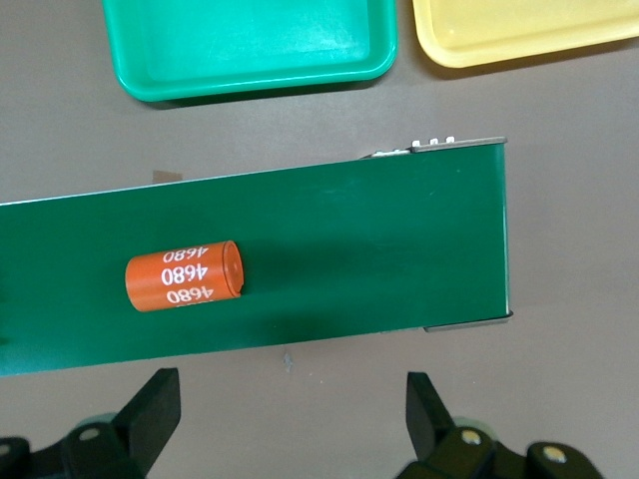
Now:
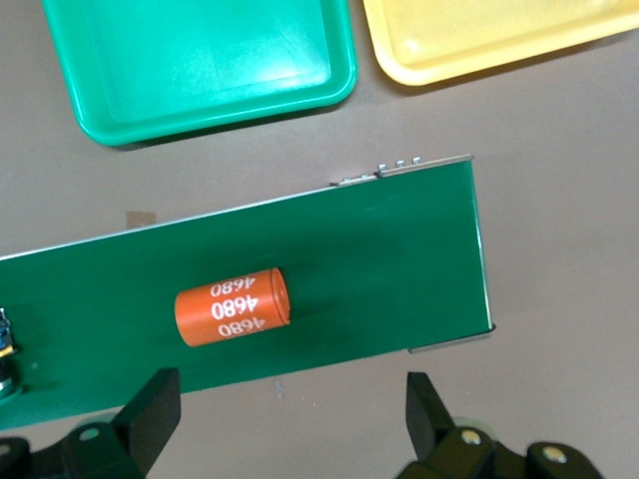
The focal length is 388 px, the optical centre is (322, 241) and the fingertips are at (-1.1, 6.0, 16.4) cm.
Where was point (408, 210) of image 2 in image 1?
[437, 187]
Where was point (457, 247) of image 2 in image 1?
[482, 229]
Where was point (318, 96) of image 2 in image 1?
[354, 70]
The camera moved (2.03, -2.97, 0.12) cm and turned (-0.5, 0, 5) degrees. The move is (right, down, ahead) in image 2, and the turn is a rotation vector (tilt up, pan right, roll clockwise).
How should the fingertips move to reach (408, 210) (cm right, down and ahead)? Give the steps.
Same point in image 1: (437, 187)
Lens distortion: small
With the camera's turn undone = (437, 187) rotated by (0.5, 0, -5) degrees = (432, 174)
Disparity in y = 174 - 210 = -36 px
Pixels from centre = 174 - 241 = -67 px
Depth = (focal length * move down - pixels from centre * move ahead) / disparity = (388 * (-2.97) - (-67) * 0.12) / (-36) = (-1152.36 - (-8.04)) / (-36) = -1144.32 / (-36) = 31.8 cm
Right of the camera = (x - centre x) * depth / focal length = (408 - 322) * 31.8 / 388 = 7.0 cm
Down from the camera = (y - centre y) * depth / focal length = (210 - 241) * 31.8 / 388 = -2.5 cm
From the fingertips = (right, down, depth) - fingertips = (7.0, -2.5, 31.8) - (-1.1, 6.0, 16.4) = (8.1, -8.5, 15.4) cm
Is that point where the fingertips would close? no
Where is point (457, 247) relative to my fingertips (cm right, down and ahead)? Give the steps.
Same point in image 1: (482, 229)
Lens distortion: small
With the camera's turn undone = (482, 229) rotated by (0.5, 0, -5) degrees = (480, 212)
Disparity in y = 212 - 247 = -35 px
Pixels from centre = 212 - 241 = -29 px
Depth = (focal length * move down - pixels from centre * move ahead) / disparity = (388 * (-2.97) - (-29) * 0.12) / (-35) = (-1152.36 - (-3.48)) / (-35) = -1148.88 / (-35) = 32.8 cm
Right of the camera: about 11.6 cm
Down from the camera: about 0.6 cm
From the fingertips = (right, down, depth) - fingertips = (11.6, 0.6, 32.8) - (-1.1, 6.0, 16.4) = (12.7, -5.4, 16.4) cm
Is that point where the fingertips would close? no
